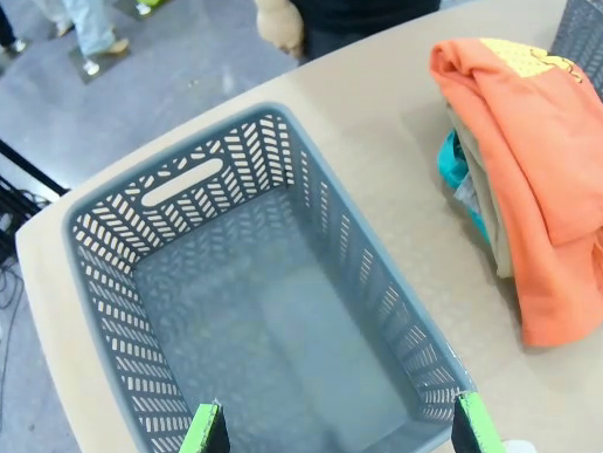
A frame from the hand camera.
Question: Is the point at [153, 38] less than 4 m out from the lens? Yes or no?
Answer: Yes

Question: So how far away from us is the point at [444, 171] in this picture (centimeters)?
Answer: Roughly 42.0 cm.

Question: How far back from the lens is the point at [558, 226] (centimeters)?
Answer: The depth is 32.9 cm.

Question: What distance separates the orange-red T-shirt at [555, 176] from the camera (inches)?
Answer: 12.7 in from the camera.

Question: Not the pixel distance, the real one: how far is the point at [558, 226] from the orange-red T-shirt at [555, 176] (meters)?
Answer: My estimate is 0.045 m.

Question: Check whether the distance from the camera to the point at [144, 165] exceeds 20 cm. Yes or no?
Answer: Yes

